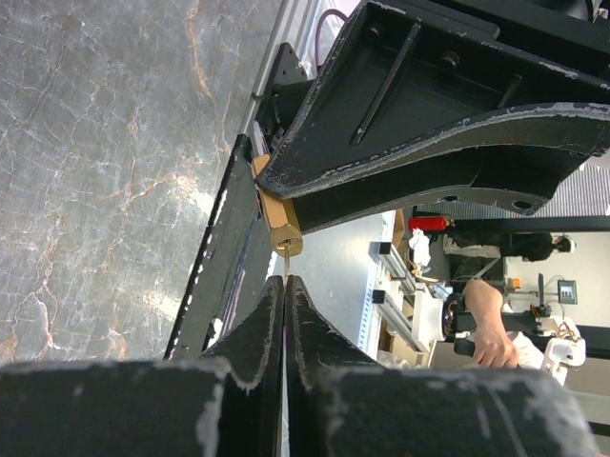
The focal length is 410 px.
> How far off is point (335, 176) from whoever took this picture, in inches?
roughly 6 in
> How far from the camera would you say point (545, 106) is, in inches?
roughly 5 in
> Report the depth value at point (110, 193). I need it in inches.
roughly 13 in
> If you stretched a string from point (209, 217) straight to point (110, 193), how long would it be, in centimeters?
roughly 12 cm
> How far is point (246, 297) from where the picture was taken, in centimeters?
roughly 48 cm
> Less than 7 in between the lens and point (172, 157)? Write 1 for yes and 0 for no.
0
